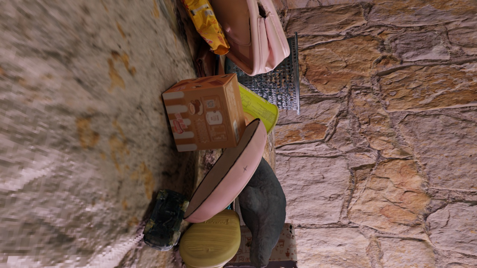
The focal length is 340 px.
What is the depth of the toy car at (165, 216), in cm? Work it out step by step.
Edges: (178, 192), (156, 250)
Real span ≈ 7.7 cm
Apparent span = √((178 - 156)² + (250 - 192)²) = 62 px
Depth = focal length · real span / apparent span = 340 · 7.7 / 62 = 42.2 cm
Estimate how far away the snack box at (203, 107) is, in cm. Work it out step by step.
Edges: (167, 118), (242, 105)
Real span ≈ 11.4 cm
Apparent span = √((242 - 167)² + (118 - 105)²) = 76 px
Depth = focal length · real span / apparent span = 340 · 11.4 / 76 = 51.0 cm
